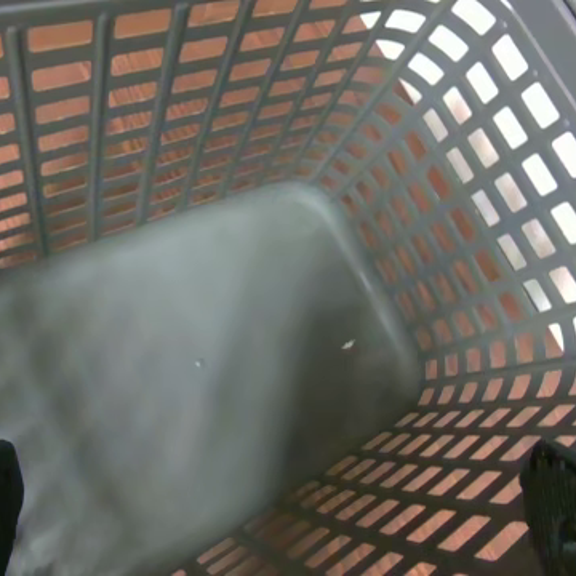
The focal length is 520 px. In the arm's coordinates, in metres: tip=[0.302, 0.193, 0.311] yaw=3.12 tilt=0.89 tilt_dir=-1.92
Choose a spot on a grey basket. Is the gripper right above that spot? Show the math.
Grey basket: at (554, 247)
Where the gripper would land: (103, 482)
Error right in the picture ≈ 0.250 m
Error up in the picture ≈ 0.145 m
Picture right, in the arm's axes = (cos(yaw), sin(yaw)) = (cos(3.12), sin(3.12)) = (-1.000, 0.022)
Picture up, in the arm's axes = (-sin(yaw), cos(yaw)) = (-0.022, -1.000)
Move = error right * picture right + error up * picture up = 0.250 * (-1.000, 0.022) + 0.145 * (-0.022, -1.000) = (-0.253, -0.139) m
New position = tip + move = (0.302, 0.193) + (-0.253, -0.139) = (0.049, 0.054) m
Distance to move = sqrt((-0.253)^2 + (-0.139)^2) = 0.289 m
Lined up (within 0.02 m)? 0.289 >= 0.02, so no
